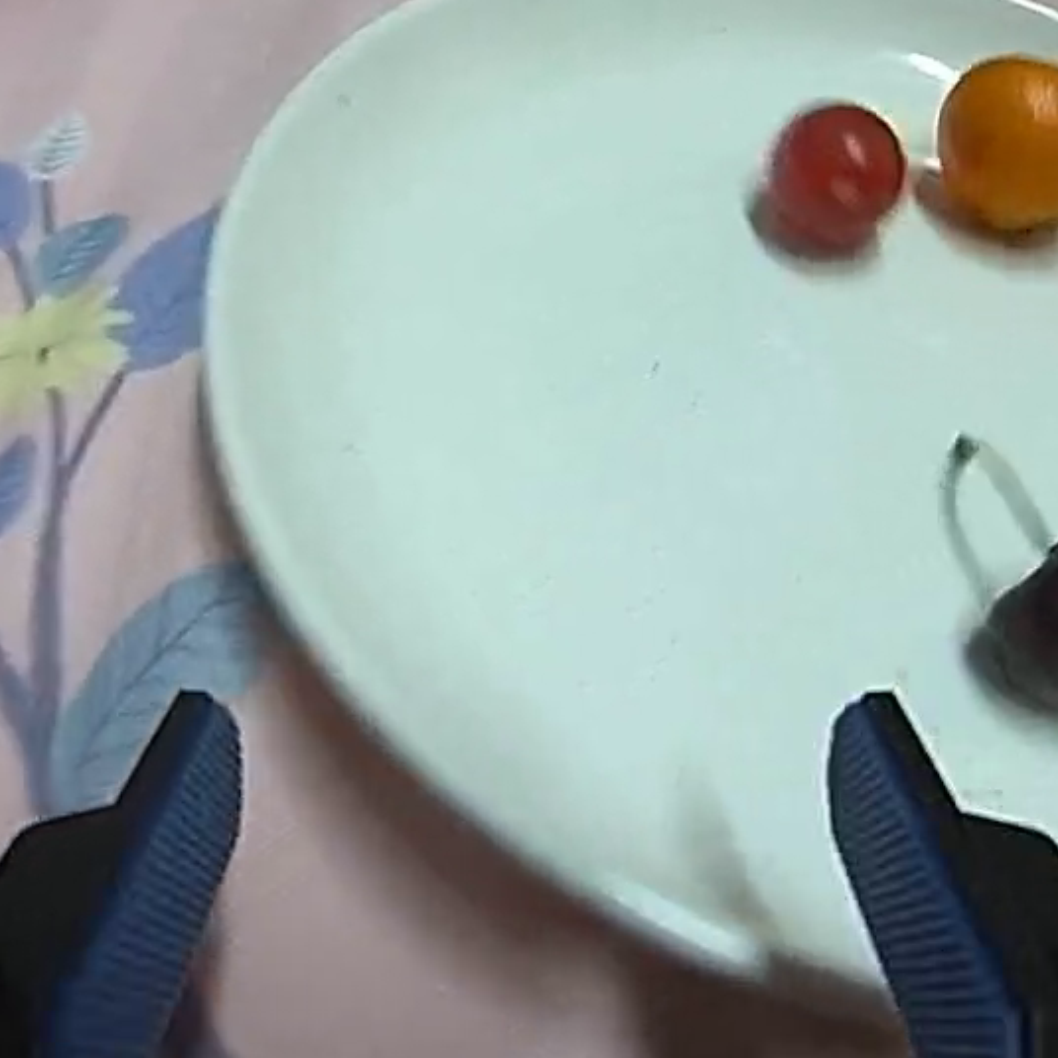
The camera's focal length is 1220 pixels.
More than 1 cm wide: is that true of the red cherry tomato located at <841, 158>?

yes

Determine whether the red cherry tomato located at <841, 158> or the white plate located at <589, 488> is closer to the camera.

the white plate

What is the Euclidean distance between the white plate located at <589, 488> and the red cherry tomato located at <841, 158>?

8.7 cm

